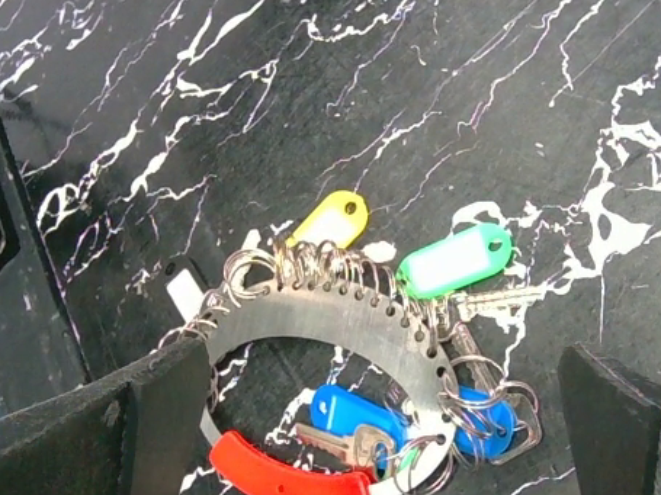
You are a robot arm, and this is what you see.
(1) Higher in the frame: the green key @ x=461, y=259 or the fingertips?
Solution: the green key @ x=461, y=259
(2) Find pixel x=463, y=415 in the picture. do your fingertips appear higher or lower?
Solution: higher
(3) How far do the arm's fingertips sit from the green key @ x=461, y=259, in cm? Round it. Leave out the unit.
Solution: 10
